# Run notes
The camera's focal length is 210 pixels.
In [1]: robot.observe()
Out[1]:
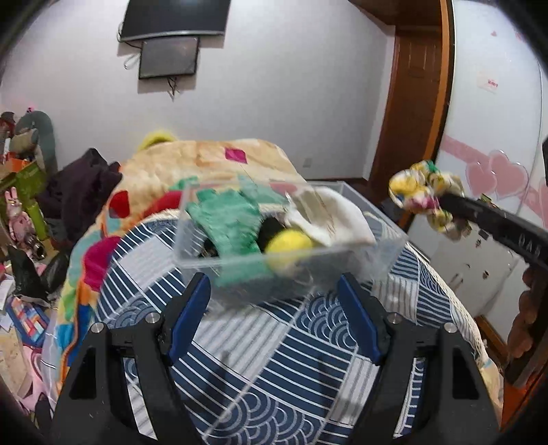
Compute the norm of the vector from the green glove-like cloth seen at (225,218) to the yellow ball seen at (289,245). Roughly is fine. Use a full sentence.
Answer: The actual distance between the green glove-like cloth seen at (225,218) and the yellow ball seen at (289,245) is close to 7 centimeters.
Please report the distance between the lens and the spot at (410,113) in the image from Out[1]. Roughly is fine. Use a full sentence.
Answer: The spot at (410,113) in the image from Out[1] has a depth from the camera of 151 centimeters.
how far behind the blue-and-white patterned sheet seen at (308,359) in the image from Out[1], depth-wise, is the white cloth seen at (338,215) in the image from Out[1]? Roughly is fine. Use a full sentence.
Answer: The range offset of the white cloth seen at (338,215) in the image from Out[1] beyond the blue-and-white patterned sheet seen at (308,359) in the image from Out[1] is 5 centimeters.
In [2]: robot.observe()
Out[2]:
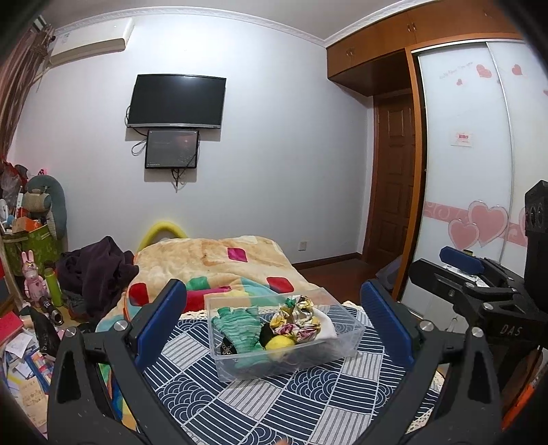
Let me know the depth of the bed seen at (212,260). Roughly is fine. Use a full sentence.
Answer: Looking through the camera, the bed seen at (212,260) is about 80 centimeters away.
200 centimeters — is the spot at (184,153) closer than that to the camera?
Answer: yes
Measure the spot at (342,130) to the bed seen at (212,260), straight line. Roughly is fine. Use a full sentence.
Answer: The bed seen at (212,260) lies at a distance from the spot at (342,130) of about 189 centimeters.
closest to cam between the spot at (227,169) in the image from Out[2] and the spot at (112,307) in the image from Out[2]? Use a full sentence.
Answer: In the comparison between the spot at (227,169) in the image from Out[2] and the spot at (112,307) in the image from Out[2], the closer to the camera is the spot at (112,307) in the image from Out[2].
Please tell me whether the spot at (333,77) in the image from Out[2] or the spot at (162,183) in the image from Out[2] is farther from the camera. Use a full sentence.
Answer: As for the spot at (333,77) in the image from Out[2] and the spot at (162,183) in the image from Out[2], the farther away is the spot at (333,77) in the image from Out[2].
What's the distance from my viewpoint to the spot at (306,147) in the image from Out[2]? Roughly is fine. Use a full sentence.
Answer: The estimated depth of the spot at (306,147) in the image from Out[2] from the camera is 184 centimeters.
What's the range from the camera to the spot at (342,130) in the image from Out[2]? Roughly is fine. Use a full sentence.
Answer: The scene depth at the spot at (342,130) in the image from Out[2] is 199 centimeters.
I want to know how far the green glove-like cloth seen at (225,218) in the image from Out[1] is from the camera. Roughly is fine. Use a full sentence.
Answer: From the look of it, the green glove-like cloth seen at (225,218) in the image from Out[1] is 20 centimeters from the camera.
